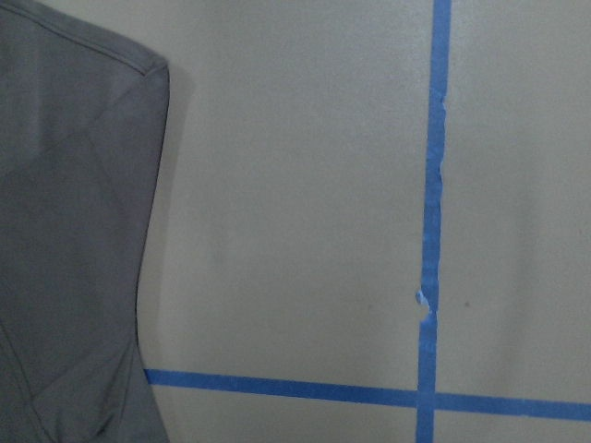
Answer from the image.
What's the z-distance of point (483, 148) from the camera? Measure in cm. approx. 24.5 centimeters
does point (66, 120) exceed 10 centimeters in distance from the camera yes
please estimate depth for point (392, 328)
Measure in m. approx. 0.249 meters
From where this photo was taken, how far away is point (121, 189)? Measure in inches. approx. 10.6 inches
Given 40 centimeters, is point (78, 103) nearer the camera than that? yes
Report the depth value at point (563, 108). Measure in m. approx. 0.240 meters
